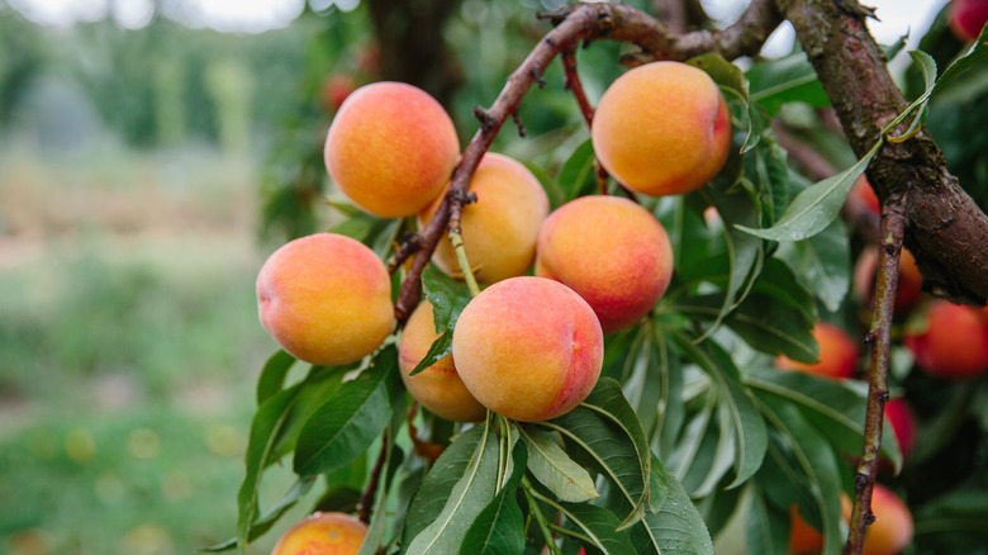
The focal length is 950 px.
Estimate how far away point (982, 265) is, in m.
0.44
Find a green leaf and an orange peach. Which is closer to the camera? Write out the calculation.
Green leaf: at (735, 403), depth ≈ 56.3 cm
Orange peach: at (528, 349), depth ≈ 42.2 cm
Depths: 42.2 < 56.3
Closer: orange peach
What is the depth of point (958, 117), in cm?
76.4
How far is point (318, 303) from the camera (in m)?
0.47
